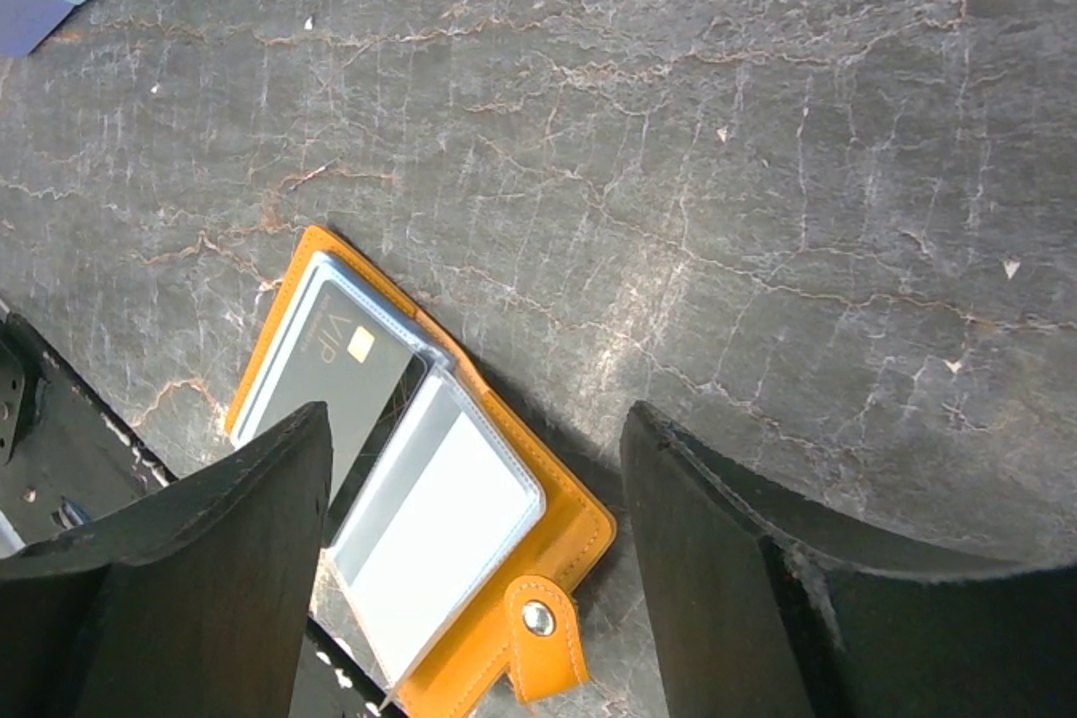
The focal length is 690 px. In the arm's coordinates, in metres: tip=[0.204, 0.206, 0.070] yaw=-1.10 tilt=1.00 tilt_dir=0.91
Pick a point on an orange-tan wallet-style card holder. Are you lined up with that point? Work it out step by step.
Orange-tan wallet-style card holder: at (488, 645)
Where the gripper would land if lowered straight down: (600, 390)
Gap right in the picture: about -0.027 m
Gap up in the picture: about -0.076 m
Picture right, in the arm's axes = (cos(yaw), sin(yaw)) = (cos(-1.10), sin(-1.10)) = (0.454, -0.891)
Picture up, in the arm's axes = (-sin(yaw), cos(yaw)) = (0.891, 0.454)
Move = gap right * picture right + gap up * picture up = -0.027 * (0.454, -0.891) + (-0.076) * (0.891, 0.454) = (-0.080, -0.010) m
New position = tip + move = (0.204, 0.206) + (-0.080, -0.010) = (0.124, 0.196) m
Distance to move = sqrt((-0.080)^2 + (-0.010)^2) = 0.081 m
Lined up (within 0.02 m)? 0.081 >= 0.02, so no
